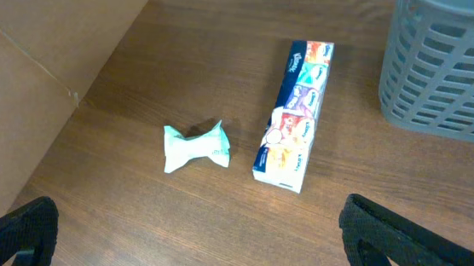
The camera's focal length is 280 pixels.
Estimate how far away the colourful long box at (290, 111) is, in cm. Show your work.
Actual size ≈ 6.6 cm
Opposite edges: (275, 108), (317, 118)
Apparent size = sqrt((317 - 275)^2 + (118 - 108)^2) = 43 px
Depth = focal length * actual size / apparent size = 280 * 6.6 / 43 = 43.0 cm
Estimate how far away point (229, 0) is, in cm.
71.0
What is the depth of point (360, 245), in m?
0.09
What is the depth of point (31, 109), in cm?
55.7
